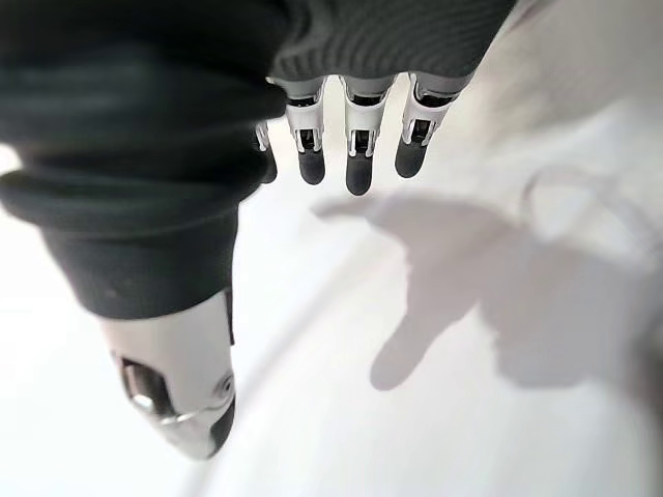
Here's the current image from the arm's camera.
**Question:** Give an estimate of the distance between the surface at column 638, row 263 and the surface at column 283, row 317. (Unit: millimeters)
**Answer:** Straight line: 234 mm.

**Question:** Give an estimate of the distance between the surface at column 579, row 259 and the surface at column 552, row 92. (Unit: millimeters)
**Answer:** Straight line: 136 mm.

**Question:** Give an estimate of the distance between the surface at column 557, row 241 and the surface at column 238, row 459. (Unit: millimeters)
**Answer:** Straight line: 250 mm.

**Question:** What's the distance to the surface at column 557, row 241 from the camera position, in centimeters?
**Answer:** Maybe 22.1 cm.

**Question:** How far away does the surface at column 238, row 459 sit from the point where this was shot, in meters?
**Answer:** Close to 0.201 m.

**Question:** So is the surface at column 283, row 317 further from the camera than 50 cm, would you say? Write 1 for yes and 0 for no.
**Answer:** 0

